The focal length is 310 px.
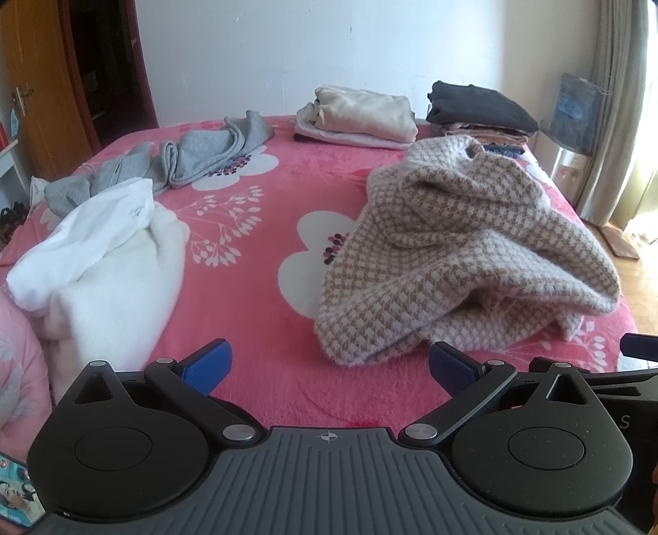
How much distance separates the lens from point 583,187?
1256 mm

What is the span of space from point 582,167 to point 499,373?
1.826 meters

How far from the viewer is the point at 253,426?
6.4 cm

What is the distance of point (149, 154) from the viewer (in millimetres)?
577

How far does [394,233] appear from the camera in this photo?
396 millimetres

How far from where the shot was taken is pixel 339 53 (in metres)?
1.275

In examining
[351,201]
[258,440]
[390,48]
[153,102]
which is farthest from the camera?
[153,102]

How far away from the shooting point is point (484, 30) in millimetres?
1043

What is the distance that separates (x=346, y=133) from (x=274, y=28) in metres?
1.100

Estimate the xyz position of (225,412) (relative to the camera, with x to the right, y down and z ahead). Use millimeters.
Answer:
(-26, 35, 68)

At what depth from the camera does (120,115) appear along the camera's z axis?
1.741 m

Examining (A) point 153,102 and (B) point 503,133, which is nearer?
(B) point 503,133

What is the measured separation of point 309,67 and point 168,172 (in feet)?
3.858

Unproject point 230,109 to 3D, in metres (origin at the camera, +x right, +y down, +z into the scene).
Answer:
(-0.585, -0.939, 1.536)

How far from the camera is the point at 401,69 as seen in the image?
51.21 inches

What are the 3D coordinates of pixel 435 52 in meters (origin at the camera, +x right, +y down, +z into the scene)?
(0.514, -1.100, 1.198)

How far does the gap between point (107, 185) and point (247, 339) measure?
47.8 cm

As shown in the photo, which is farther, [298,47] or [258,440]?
[298,47]

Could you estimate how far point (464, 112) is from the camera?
612 mm

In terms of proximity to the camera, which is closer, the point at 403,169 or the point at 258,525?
the point at 258,525

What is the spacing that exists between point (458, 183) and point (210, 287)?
0.324 meters

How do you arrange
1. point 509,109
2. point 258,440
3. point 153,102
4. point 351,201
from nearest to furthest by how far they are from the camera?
point 258,440 → point 351,201 → point 509,109 → point 153,102

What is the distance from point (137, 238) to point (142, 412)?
40.0 cm
